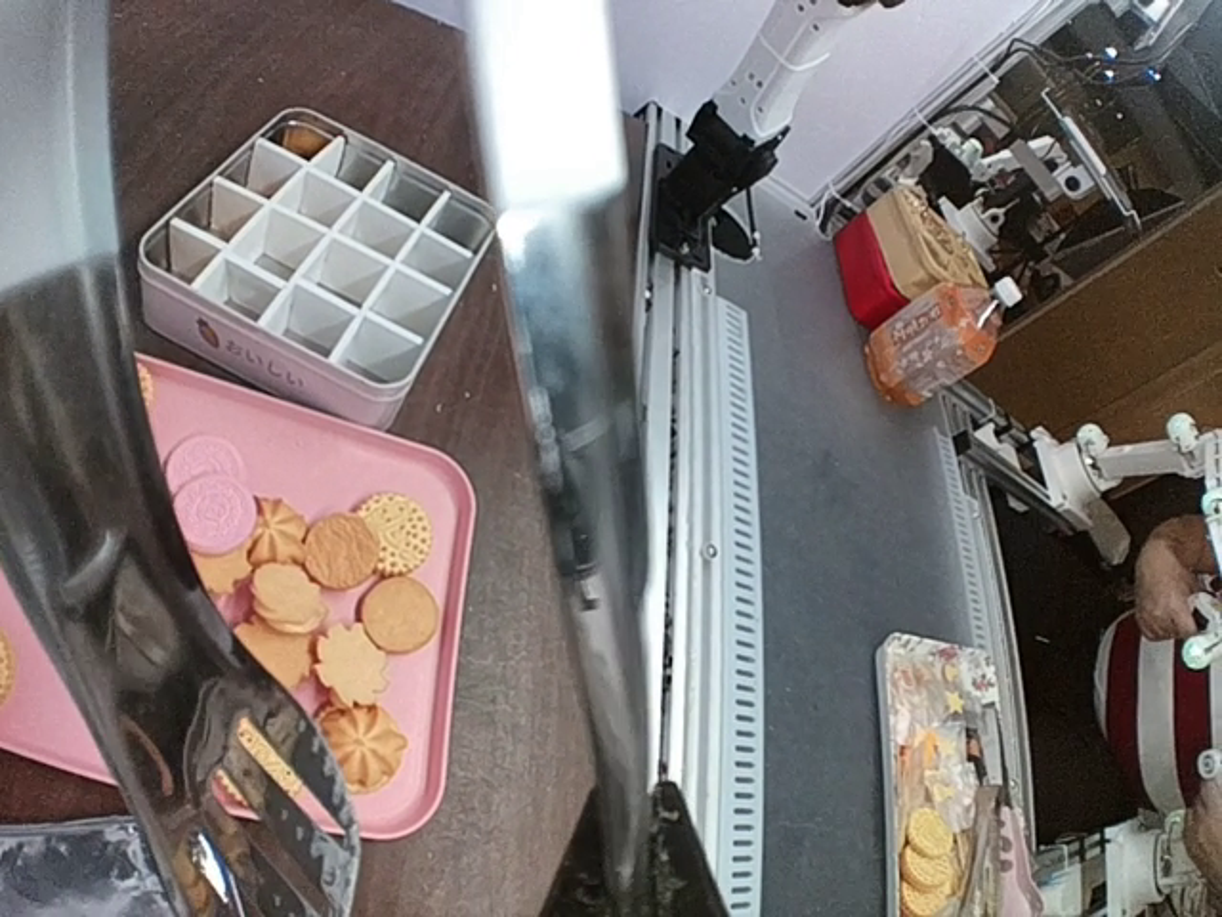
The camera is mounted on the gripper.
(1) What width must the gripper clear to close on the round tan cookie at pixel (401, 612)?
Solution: 1.6in
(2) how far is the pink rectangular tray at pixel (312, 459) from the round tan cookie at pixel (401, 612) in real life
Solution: 4.0in
